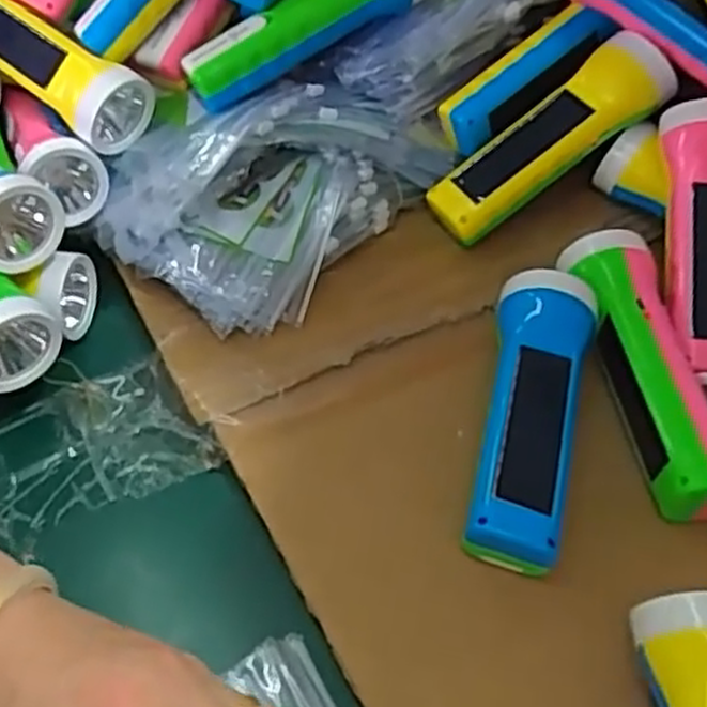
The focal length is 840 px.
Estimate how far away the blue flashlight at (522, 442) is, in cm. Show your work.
Edges: (555, 270), (504, 568)
Real size ≈ 16.1 cm
Apparent size = √((555 − 504)² + (568 − 270)²) = 302 px
Distance from the camera = focal length × real size ÷ apparent size = 840 × 16.1 ÷ 302 = 44.8 cm
